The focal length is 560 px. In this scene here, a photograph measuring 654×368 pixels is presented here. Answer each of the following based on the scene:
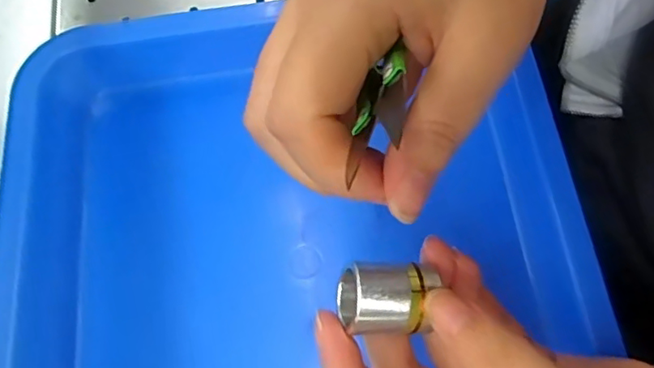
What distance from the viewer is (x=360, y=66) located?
13.9 centimetres

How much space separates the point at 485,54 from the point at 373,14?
0.110 ft

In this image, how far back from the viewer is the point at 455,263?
199mm

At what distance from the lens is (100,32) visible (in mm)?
297

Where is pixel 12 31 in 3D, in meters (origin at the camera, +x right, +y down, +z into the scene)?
(-0.180, -0.091, 0.343)

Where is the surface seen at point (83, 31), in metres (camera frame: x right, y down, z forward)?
(-0.122, -0.079, 0.297)

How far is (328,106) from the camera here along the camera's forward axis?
0.451ft

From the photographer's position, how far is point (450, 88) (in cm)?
14.7

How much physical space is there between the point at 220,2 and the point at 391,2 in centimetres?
22.4

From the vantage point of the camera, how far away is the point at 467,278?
199 mm

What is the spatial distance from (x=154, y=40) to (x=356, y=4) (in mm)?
186

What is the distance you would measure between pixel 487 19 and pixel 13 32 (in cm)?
30.2

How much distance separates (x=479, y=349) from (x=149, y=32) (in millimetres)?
227

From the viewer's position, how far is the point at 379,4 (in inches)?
5.43

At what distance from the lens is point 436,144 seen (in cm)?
14.8

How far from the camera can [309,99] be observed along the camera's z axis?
13.7 centimetres

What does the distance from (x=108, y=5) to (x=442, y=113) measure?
0.26m

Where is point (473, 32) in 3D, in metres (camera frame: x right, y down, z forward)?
(0.040, -0.041, 0.144)
